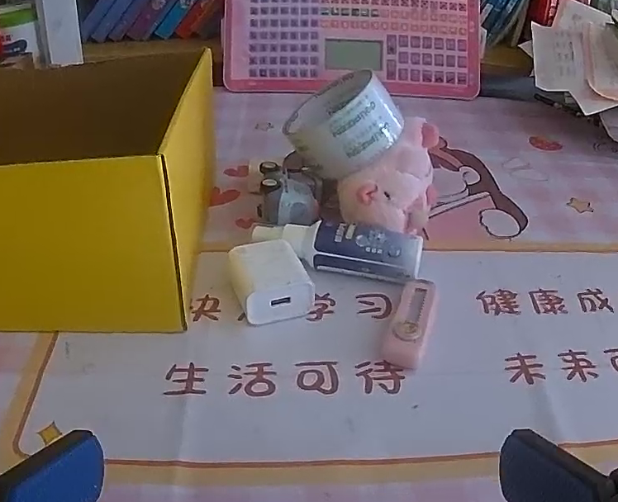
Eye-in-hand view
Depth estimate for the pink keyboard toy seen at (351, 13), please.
In camera coordinates, the pink keyboard toy seen at (351, 13) has a depth of 72.1 centimetres.
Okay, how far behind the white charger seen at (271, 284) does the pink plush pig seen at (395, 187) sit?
The additional distance from the camera to the pink plush pig seen at (395, 187), beyond the white charger seen at (271, 284), is 5.7 centimetres.
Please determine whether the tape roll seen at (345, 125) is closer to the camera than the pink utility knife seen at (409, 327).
no
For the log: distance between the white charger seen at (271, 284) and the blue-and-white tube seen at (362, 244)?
The real-world distance between the white charger seen at (271, 284) and the blue-and-white tube seen at (362, 244) is approximately 7.0 centimetres.
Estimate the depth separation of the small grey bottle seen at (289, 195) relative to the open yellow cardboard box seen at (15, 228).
The small grey bottle seen at (289, 195) is farther from the camera than the open yellow cardboard box seen at (15, 228) by 11.7 centimetres.
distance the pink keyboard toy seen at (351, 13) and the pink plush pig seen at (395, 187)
The vector from the pink keyboard toy seen at (351, 13) to the pink plush pig seen at (395, 187) has a length of 38.0 centimetres.
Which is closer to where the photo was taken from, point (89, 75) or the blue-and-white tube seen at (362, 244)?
Between point (89, 75) and the blue-and-white tube seen at (362, 244), the one closer to the camera is the blue-and-white tube seen at (362, 244).
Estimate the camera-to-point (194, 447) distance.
Seen from the camera, point (194, 447) lies at a depth of 30.0 centimetres.
